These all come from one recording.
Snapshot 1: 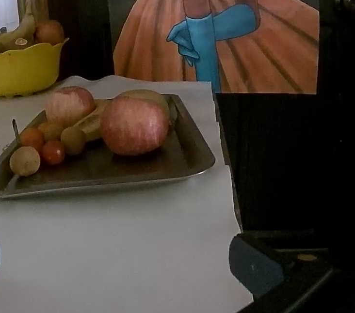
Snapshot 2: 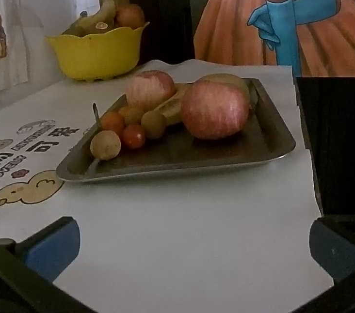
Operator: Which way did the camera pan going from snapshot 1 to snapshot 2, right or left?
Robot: left
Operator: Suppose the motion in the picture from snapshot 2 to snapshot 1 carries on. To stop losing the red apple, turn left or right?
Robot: left
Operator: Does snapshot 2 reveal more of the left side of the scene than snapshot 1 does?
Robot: yes
